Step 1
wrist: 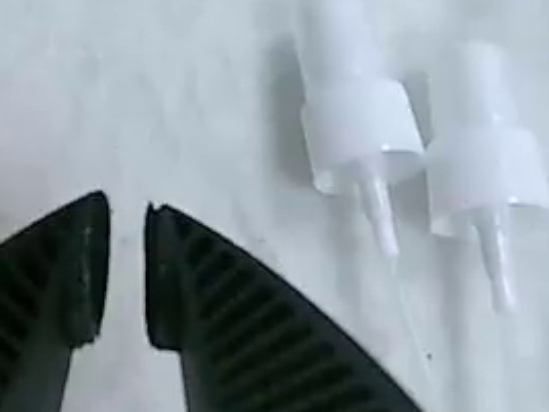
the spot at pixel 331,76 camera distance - 19.5 cm
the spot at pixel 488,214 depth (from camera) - 18.9 cm
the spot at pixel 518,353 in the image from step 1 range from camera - 19.6 cm
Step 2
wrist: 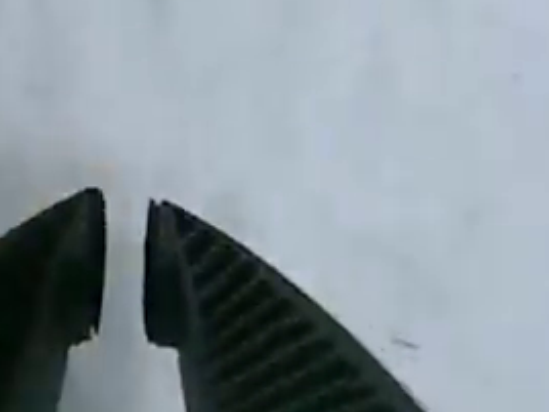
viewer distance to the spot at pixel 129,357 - 13.9 cm
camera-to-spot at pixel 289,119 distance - 14.2 cm
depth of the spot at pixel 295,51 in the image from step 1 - 21.4 cm
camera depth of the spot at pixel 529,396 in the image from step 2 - 14.6 cm
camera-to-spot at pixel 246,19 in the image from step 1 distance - 21.6 cm
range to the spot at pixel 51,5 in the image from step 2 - 13.7 cm
